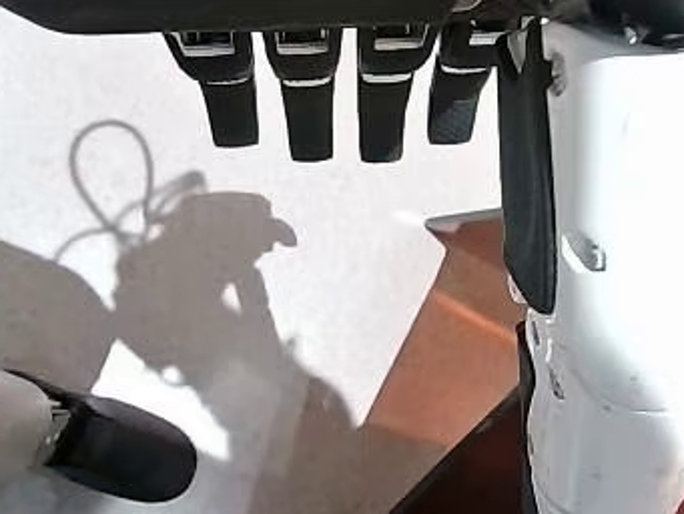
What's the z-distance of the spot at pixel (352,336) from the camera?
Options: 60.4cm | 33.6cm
60.4cm
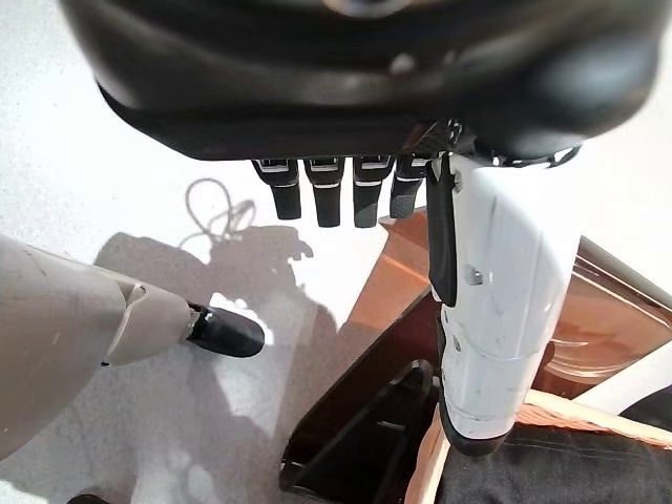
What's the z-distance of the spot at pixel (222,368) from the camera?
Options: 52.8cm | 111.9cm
52.8cm
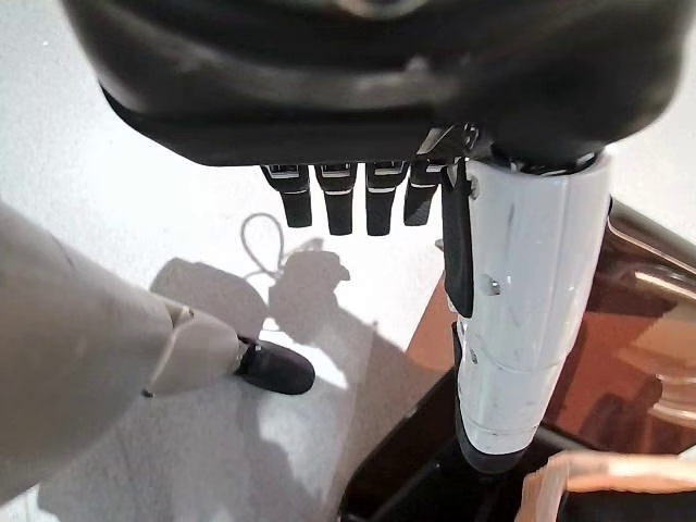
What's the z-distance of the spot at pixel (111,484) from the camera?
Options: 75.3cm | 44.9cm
44.9cm
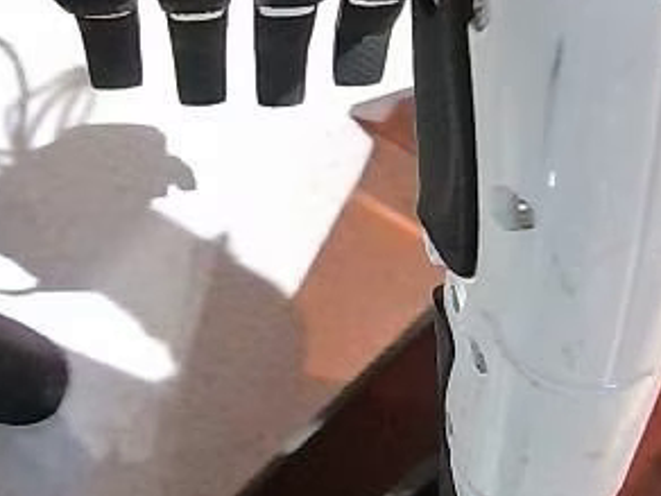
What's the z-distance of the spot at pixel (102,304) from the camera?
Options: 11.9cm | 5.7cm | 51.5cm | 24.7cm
51.5cm
